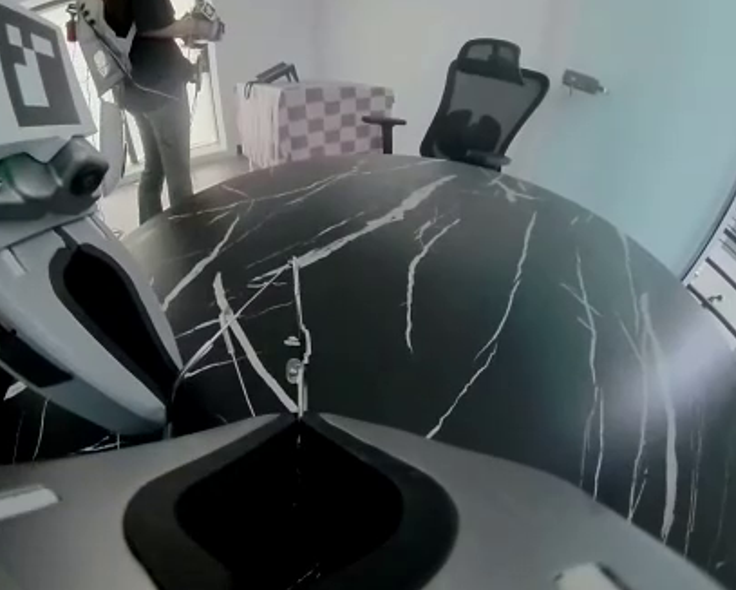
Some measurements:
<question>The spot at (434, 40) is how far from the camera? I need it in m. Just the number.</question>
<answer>1.337</answer>
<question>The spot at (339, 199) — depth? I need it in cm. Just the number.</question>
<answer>32.6</answer>
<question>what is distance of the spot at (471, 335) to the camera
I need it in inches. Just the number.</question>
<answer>7.9</answer>
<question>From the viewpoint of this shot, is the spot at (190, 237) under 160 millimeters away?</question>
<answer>No</answer>
